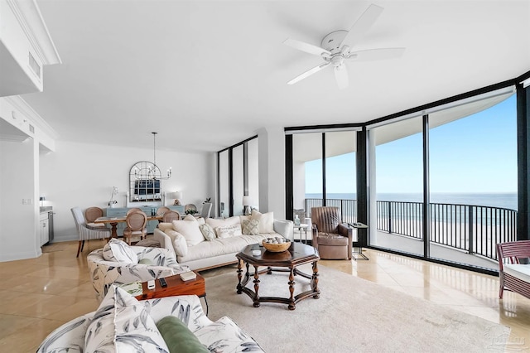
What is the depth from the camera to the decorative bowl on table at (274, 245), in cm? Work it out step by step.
Edge pixels: (262, 244), (291, 244)
Actual span across the view ≈ 37.8 cm
Apparent span = 291 - 262 = 29 px
Focal length ≈ 230 px
Distance from the camera = focal length · actual span / apparent span = 230 · 37.8 / 29 = 299.8 cm
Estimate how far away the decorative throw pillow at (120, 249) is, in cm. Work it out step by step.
Edge pixels: (102, 250), (137, 255)
Actual span across the view ≈ 35.2 cm
Apparent span = √((137 - 102)² + (255 - 250)²) = 35 px
Distance from the camera = focal length · actual span / apparent span = 230 · 35.2 / 35 = 231.3 cm
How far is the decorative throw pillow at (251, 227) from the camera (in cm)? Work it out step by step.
Edge pixels: (242, 227), (258, 227)
Actual span across the view ≈ 31.2 cm
Apparent span = 258 - 242 = 16 px
Distance from the camera = focal length · actual span / apparent span = 230 · 31.2 / 16 = 448.5 cm
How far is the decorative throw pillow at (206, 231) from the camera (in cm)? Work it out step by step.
Edge pixels: (203, 223), (212, 240)
Actual span across the view ≈ 32.6 cm
Apparent span = √((212 - 203)² + (240 - 223)²) = 19 px
Distance from the camera = focal length · actual span / apparent span = 230 · 32.6 / 19 = 394.6 cm
